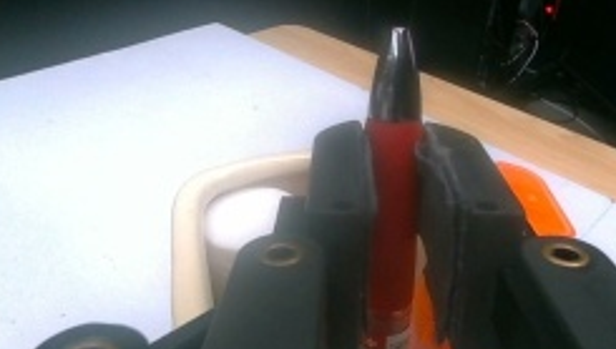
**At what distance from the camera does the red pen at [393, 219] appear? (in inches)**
About 3.8 inches

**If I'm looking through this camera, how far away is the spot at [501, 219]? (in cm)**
About 7.3 centimeters

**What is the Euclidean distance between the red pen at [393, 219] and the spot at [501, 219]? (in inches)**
About 1.0 inches

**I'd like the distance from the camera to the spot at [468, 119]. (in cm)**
About 41.8 centimeters

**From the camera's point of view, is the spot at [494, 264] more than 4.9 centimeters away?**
Yes

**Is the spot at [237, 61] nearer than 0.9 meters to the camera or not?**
Yes

